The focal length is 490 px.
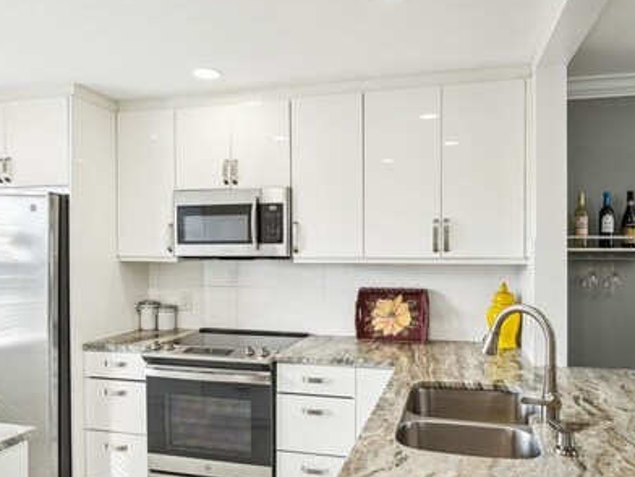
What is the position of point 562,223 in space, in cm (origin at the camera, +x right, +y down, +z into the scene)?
(114, -7, 223)

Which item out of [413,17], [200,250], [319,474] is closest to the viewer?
[413,17]

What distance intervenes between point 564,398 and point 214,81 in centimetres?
229

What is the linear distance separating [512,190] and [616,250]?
25.8 inches

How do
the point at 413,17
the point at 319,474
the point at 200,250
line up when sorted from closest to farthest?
the point at 413,17, the point at 319,474, the point at 200,250

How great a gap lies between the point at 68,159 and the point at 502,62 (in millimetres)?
2383

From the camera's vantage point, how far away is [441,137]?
258 centimetres

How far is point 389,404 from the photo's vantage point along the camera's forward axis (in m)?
1.67

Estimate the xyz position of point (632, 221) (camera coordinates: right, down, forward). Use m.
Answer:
(1.70, -0.09, 2.57)

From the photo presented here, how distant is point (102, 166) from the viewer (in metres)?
3.03

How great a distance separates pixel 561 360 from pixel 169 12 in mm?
2261

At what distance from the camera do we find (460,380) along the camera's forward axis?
199 cm

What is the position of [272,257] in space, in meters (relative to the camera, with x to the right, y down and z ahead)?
(-0.25, 0.11, 2.81)

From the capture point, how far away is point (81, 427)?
9.28 feet

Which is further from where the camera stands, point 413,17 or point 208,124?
point 208,124

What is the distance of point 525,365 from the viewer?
223 centimetres

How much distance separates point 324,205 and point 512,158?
3.35ft

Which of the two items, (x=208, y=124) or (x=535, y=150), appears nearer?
(x=535, y=150)

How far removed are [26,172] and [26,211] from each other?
343 millimetres

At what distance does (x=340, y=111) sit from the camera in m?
2.73

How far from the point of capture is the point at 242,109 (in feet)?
9.52

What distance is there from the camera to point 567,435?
1271mm
